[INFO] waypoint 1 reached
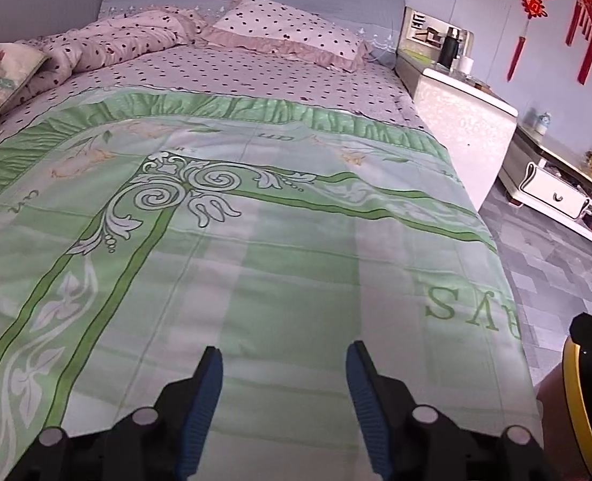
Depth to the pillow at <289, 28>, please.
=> About 138.4 centimetres.
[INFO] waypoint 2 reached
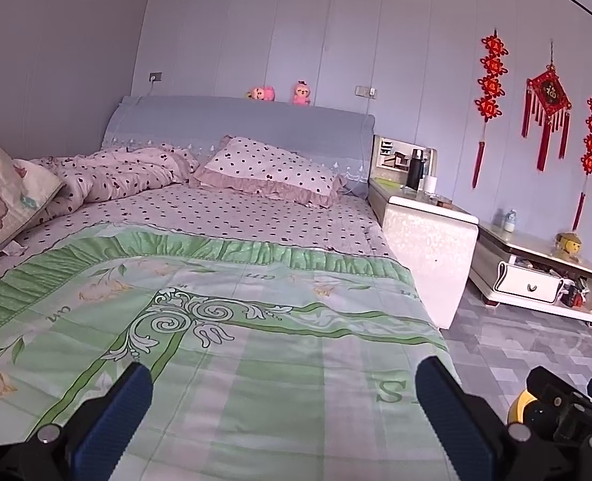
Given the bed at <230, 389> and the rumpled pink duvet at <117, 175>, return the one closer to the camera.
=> The bed.
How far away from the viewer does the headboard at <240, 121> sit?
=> About 215.3 centimetres.
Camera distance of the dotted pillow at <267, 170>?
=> About 180.2 centimetres.
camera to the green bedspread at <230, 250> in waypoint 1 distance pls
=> About 34.8 centimetres.
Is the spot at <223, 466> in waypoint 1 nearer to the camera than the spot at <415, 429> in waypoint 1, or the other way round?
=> The spot at <415, 429> in waypoint 1.
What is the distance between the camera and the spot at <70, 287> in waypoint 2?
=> About 55.0 centimetres.
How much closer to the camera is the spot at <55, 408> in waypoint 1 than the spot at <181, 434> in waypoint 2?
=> 12.5 centimetres.
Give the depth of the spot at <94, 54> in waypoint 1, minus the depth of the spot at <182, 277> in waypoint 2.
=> 21.2 centimetres.
